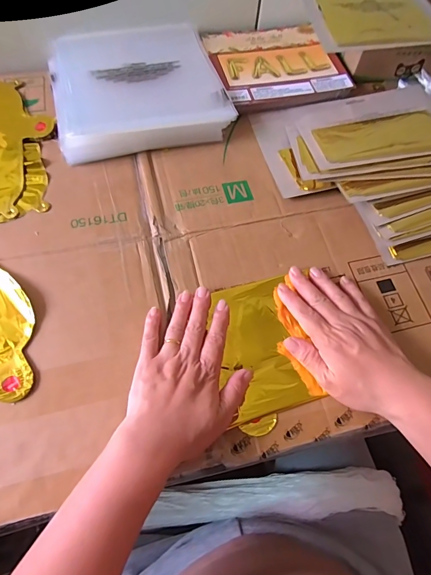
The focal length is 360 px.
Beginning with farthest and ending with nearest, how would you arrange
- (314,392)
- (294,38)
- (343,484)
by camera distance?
1. (294,38)
2. (343,484)
3. (314,392)

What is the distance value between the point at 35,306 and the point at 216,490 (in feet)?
1.157

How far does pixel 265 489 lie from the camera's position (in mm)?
495

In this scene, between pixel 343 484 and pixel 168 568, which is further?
pixel 343 484

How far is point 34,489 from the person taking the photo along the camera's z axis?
30.6cm

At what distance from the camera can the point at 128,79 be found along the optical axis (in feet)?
1.642

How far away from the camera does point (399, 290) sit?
1.334 ft

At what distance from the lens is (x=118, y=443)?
0.906 ft

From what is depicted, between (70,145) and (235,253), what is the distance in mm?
242

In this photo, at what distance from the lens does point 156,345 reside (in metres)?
0.348

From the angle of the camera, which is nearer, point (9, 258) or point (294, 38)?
point (9, 258)

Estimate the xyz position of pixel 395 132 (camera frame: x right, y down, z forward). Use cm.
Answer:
(21.9, -18.8, 43.9)

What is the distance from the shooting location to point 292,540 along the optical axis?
390mm

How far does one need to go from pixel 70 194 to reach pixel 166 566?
1.428 ft

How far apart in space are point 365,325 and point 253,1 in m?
0.532

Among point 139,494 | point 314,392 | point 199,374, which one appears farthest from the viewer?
point 314,392

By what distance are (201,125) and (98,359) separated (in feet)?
1.051

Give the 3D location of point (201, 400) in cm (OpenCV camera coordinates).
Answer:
(-1.2, 9.8, 31.4)

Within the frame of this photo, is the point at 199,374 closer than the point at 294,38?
Yes

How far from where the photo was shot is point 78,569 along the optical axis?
0.231m

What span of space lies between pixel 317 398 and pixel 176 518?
0.274 m

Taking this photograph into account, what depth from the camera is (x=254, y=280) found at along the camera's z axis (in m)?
0.402

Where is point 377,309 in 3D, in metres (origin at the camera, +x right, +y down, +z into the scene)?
(0.177, 0.024, 0.395)
